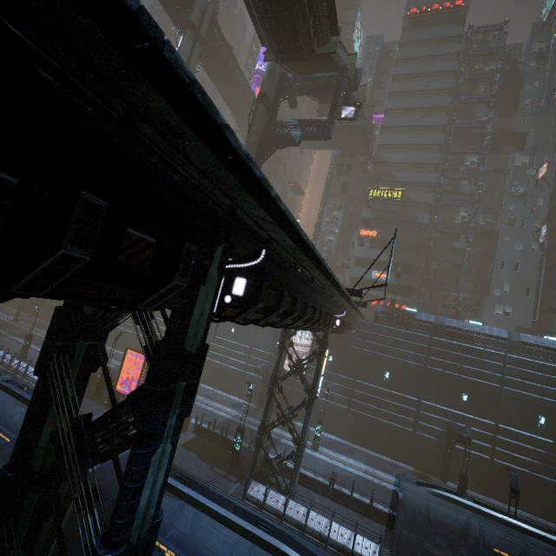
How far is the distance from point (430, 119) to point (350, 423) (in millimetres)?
42546

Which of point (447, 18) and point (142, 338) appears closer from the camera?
point (142, 338)

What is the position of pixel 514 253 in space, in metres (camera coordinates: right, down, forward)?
(30.98, -3.24, 36.38)

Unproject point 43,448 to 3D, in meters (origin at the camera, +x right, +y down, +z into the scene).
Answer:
(-4.51, 3.28, 5.34)

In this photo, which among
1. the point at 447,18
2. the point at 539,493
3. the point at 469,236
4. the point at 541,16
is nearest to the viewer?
the point at 539,493

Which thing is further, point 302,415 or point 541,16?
point 541,16

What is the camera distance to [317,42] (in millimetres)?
19062

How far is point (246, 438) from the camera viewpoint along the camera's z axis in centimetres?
2294

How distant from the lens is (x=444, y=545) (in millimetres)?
10500

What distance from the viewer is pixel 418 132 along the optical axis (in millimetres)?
41188

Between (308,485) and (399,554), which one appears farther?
(308,485)

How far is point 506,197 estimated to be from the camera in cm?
3791

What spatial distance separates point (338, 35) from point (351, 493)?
30104 millimetres

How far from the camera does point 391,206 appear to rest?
4034 cm

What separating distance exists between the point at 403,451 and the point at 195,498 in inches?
980

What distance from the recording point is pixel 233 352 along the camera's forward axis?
33344 millimetres

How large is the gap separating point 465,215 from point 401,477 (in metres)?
34.3

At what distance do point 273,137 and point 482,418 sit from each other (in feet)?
99.7

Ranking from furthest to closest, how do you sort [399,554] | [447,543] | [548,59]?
[548,59], [399,554], [447,543]

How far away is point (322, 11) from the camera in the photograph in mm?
17516

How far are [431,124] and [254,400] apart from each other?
4484 cm

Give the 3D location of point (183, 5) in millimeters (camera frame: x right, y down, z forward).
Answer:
(-10363, -29942, 30562)

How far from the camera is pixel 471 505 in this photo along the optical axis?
10.9 metres
